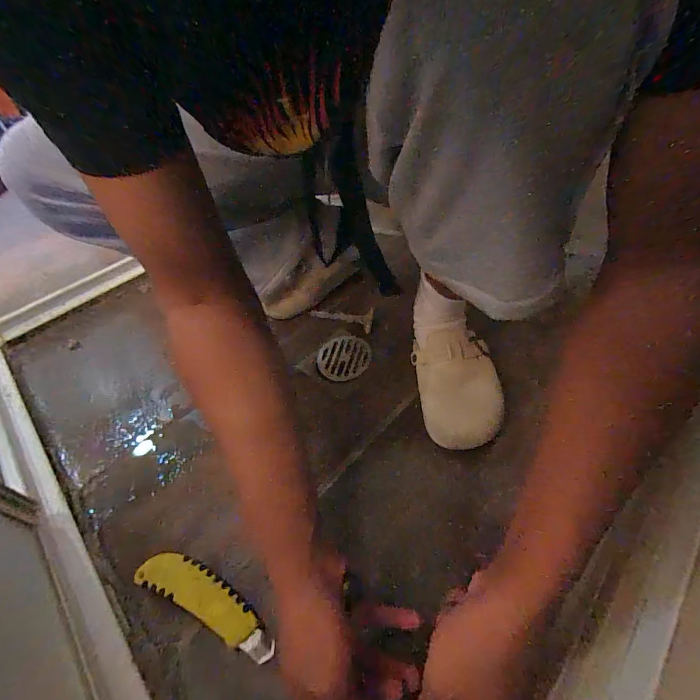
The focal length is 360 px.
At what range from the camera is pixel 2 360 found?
0.604 metres

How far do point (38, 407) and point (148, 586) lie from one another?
1.198ft

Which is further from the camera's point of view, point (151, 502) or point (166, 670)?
point (151, 502)

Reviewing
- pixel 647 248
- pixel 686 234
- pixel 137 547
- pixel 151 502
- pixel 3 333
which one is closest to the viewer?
pixel 686 234

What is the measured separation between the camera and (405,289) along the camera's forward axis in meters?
0.560

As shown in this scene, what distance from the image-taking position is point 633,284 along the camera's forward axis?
24.4 cm

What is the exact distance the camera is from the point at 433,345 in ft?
1.464

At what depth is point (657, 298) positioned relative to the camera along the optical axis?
0.757 ft

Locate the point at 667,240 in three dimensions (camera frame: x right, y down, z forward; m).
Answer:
(0.187, -0.064, 0.209)

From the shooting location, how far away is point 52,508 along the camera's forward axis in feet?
1.313

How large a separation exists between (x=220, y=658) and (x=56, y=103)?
443 mm

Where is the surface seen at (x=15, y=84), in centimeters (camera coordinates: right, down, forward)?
(-19.0, -15.1, 20.2)

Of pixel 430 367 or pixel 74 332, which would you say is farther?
pixel 74 332

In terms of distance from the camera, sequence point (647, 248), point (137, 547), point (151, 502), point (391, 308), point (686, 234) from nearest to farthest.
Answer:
1. point (686, 234)
2. point (647, 248)
3. point (137, 547)
4. point (151, 502)
5. point (391, 308)

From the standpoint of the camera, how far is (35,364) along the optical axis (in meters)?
0.619

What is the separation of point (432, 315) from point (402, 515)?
0.239 m

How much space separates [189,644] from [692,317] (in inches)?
18.20

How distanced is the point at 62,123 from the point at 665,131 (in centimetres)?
35.0

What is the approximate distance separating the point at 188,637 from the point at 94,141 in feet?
1.353

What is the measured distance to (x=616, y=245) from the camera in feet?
0.763

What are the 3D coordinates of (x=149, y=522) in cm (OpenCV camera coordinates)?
(-22.5, 19.4, 39.9)

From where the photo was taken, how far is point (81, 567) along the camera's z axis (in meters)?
0.349

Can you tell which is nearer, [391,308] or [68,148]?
[68,148]
